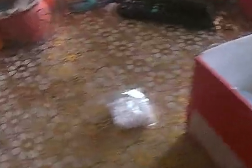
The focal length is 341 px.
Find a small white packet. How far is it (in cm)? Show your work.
Location: (130, 110)
Edges: (110, 115), (152, 105)
Apparent size = √((152 - 110)² + (115 - 105)²) = 43 px
Real size ≈ 5.1 cm
Depth = focal length × real size / apparent size = 341 × 5.1 / 43 = 40.4 cm
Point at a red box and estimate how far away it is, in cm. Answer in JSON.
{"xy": [235, 135], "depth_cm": 30.9}
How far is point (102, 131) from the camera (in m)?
0.399
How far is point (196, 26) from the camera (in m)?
0.558
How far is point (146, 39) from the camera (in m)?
0.529
